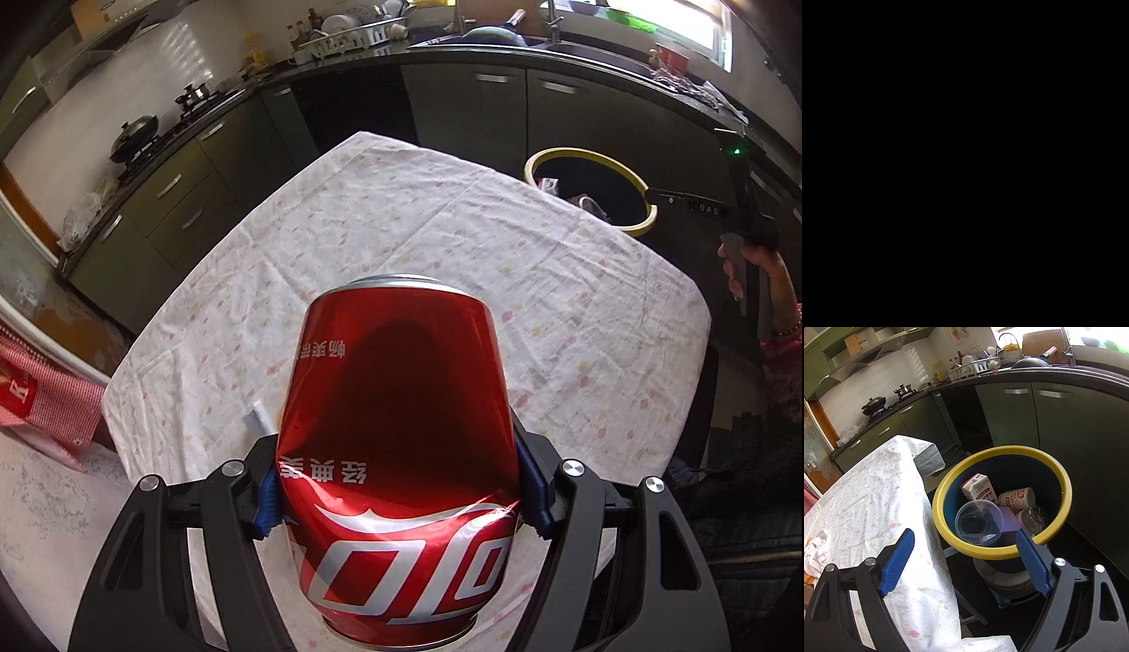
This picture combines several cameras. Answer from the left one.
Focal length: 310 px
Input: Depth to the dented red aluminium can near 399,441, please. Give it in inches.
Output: 3.0 in.
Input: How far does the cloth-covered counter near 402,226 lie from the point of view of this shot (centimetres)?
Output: 33.5 cm.
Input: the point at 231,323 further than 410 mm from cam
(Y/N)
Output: N.
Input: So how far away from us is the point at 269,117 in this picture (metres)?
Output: 1.223 m.
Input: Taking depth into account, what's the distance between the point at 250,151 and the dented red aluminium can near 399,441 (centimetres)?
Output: 167.9 cm.
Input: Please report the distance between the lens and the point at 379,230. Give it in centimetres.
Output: 34.0 cm.
